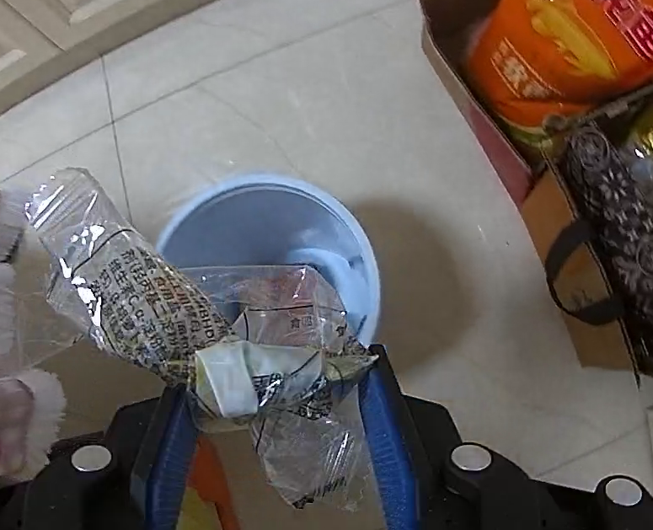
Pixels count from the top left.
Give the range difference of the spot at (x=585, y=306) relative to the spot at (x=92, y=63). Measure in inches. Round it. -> -19
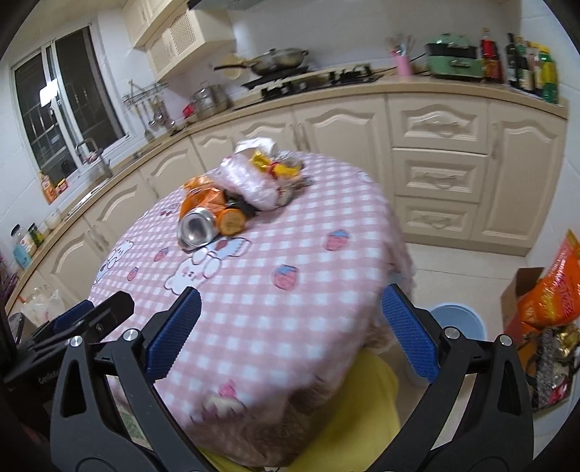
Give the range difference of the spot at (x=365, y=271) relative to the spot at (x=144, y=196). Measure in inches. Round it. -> -36
